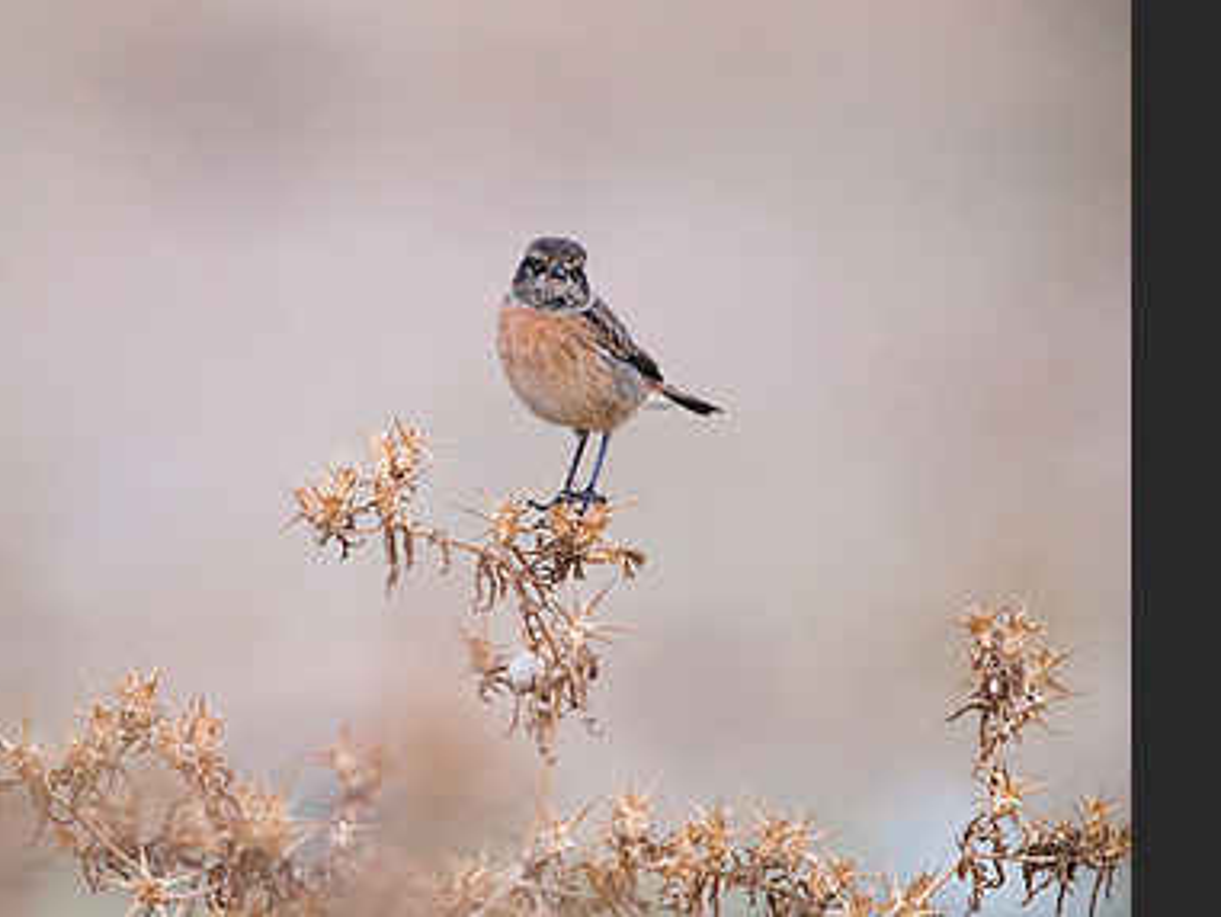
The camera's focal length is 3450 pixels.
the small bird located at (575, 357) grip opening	5 cm
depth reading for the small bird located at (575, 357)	134 cm
